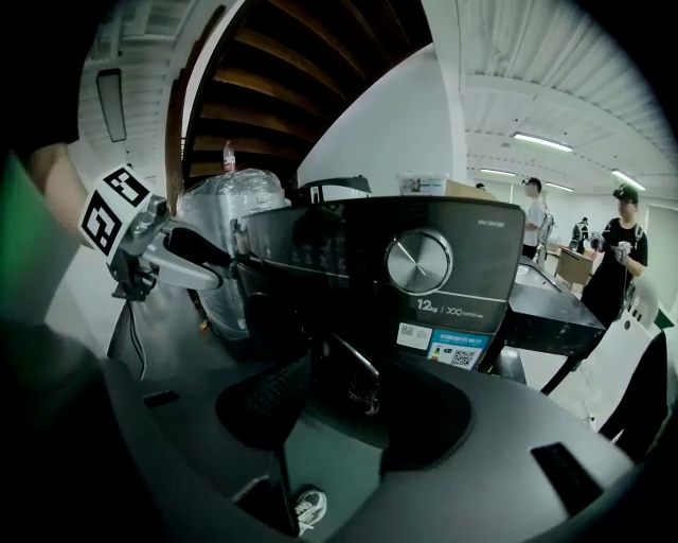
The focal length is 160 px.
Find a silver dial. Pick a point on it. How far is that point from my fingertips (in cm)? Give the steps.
Where the fingertips would meet: pixel (331, 349), depth ~ 10.7 cm
Silver dial: pixel (418, 262), depth ~ 14.2 cm
Ahead = object depth - fingertip depth = 14.2 - 10.7 = 3.5 cm
Right of the fingertips ~ 8.0 cm
Down from the fingertips ~ -6.4 cm
Total distance = sqrt(ahead**2 + right**2 + down**2) = sqrt(3.5**2 + 8.0**2 + (-6.4)**2) = 10.8 cm
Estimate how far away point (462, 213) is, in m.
0.121
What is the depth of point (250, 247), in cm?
33.2
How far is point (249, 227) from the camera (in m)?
0.310
